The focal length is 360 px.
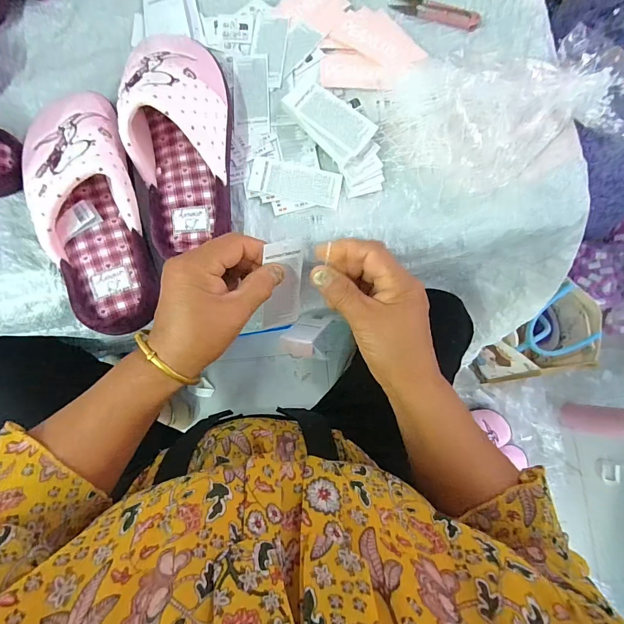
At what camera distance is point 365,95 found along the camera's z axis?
402 millimetres

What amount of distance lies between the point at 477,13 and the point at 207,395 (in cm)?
81.2

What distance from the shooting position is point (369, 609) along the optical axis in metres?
0.168

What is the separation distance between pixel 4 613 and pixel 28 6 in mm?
560

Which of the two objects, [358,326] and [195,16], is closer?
[358,326]

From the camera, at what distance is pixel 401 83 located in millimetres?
382

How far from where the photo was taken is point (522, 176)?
389 millimetres

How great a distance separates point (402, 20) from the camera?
42.8cm

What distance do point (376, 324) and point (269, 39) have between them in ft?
1.154

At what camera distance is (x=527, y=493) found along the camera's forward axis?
289 millimetres

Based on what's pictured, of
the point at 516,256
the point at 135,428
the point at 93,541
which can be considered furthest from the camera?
the point at 516,256

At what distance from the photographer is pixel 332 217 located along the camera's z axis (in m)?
0.381

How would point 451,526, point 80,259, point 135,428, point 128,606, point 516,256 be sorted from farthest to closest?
point 516,256 > point 80,259 > point 135,428 > point 451,526 > point 128,606

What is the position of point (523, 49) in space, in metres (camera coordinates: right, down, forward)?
(0.237, -0.295, 0.419)

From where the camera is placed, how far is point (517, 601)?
0.188m

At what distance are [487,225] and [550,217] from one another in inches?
3.00

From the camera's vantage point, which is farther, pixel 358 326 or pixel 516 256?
pixel 516 256

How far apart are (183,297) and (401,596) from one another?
224 millimetres

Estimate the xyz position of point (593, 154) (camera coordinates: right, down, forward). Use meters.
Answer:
(0.569, -0.318, 0.753)

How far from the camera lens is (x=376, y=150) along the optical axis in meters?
0.385

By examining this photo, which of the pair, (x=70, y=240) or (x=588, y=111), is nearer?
(x=70, y=240)

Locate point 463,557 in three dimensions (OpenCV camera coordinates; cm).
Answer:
(9.0, 14.7, 21.2)

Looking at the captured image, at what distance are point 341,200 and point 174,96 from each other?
179 millimetres
